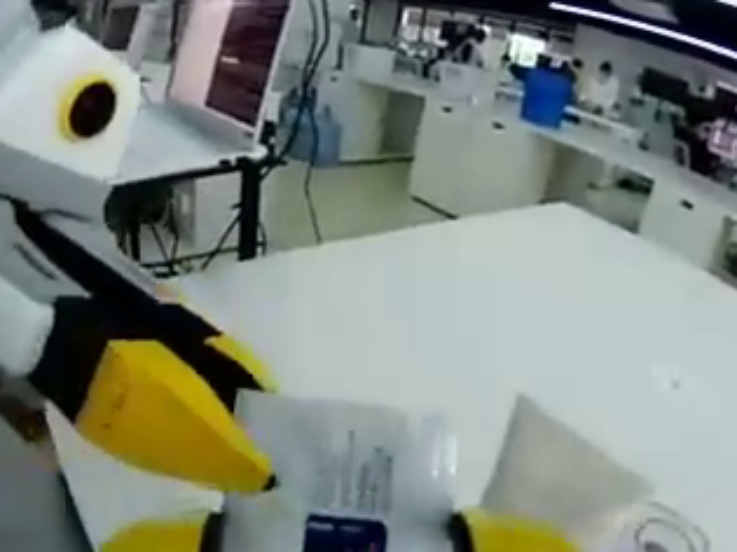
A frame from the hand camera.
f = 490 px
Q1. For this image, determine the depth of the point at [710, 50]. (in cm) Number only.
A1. 380.5

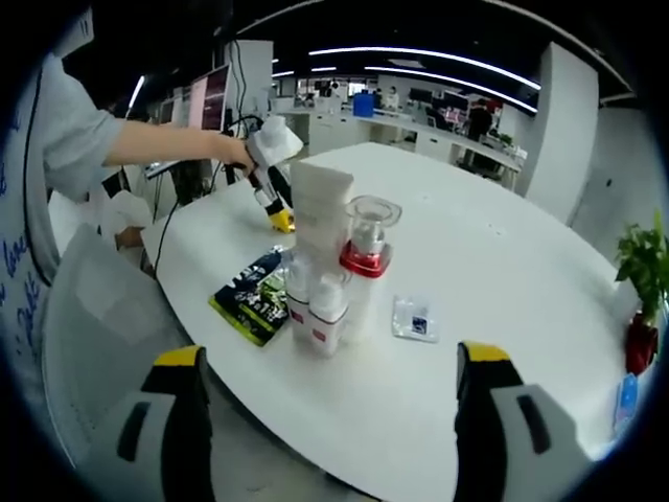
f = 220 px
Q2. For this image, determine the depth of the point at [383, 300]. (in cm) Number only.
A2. 29.0

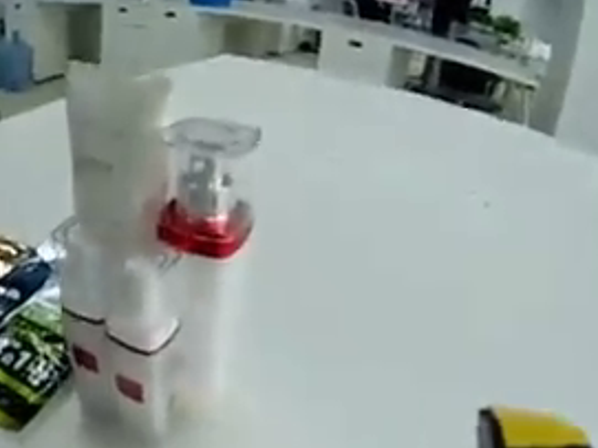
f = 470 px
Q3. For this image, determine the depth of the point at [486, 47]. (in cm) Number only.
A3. 322.5

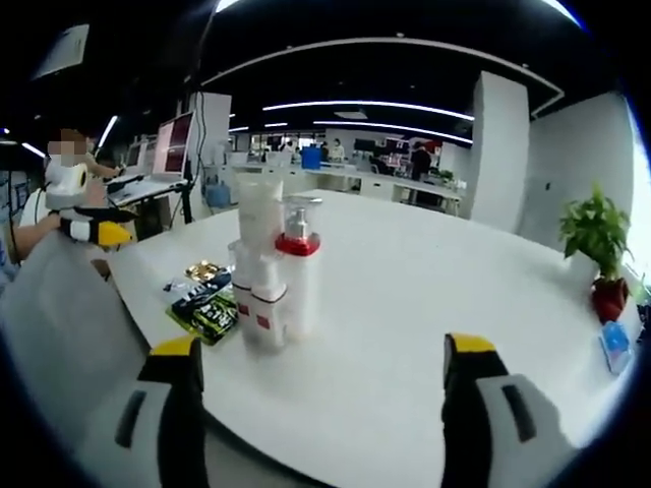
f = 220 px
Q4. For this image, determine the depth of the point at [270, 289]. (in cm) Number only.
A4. 18.1

